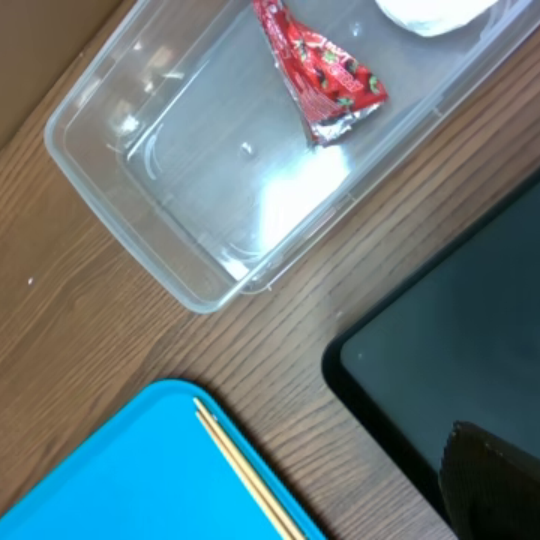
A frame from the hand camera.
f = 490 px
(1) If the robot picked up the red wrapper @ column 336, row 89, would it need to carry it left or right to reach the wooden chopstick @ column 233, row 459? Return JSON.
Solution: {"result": "left"}
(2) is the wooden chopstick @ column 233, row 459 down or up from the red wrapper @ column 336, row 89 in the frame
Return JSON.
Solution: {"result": "down"}
